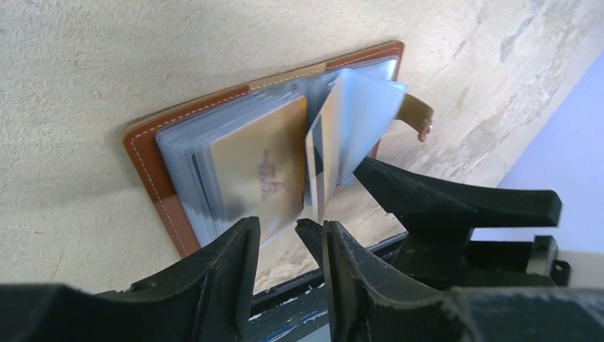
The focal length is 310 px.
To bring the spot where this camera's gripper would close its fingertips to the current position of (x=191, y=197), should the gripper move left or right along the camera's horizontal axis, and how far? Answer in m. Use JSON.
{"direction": "left", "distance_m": 0.043}

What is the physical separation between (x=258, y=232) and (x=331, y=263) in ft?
0.15

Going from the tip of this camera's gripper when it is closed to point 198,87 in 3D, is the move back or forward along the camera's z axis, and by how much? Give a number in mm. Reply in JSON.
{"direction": "back", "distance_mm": 20}

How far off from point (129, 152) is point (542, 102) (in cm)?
54.3

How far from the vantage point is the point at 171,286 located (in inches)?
2.70

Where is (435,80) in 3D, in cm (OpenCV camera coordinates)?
(10.0, -7.2, 23.7)

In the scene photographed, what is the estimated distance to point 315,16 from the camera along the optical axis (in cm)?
14.1

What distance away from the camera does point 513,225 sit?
0.18m

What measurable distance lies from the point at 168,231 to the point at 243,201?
0.04 meters

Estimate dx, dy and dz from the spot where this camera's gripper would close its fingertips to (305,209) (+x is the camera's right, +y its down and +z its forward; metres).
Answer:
(0.007, 0.000, 0.062)

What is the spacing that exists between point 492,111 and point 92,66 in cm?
38.2

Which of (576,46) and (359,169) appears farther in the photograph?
(576,46)

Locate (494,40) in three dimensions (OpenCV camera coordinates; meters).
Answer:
(0.158, -0.111, 0.254)

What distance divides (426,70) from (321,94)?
4.13 inches

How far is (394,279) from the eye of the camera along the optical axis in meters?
0.08

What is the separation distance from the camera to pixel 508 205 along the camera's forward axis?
0.18 m

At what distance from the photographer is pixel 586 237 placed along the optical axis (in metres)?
0.55

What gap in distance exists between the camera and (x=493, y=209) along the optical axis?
0.18 meters

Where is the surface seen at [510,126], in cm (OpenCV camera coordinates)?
(28.5, -6.6, 42.5)

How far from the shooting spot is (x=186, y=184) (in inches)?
5.17

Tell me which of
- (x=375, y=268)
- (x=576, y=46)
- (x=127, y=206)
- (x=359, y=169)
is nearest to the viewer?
(x=375, y=268)

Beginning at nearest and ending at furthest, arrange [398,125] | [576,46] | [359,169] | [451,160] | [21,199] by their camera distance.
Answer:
[21,199], [359,169], [398,125], [451,160], [576,46]

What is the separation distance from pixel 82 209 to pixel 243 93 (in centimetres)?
8.5

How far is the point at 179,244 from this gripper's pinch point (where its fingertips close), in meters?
0.07

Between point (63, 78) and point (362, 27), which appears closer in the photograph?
point (63, 78)

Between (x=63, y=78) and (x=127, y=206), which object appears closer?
(x=63, y=78)

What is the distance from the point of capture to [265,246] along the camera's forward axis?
0.23 m
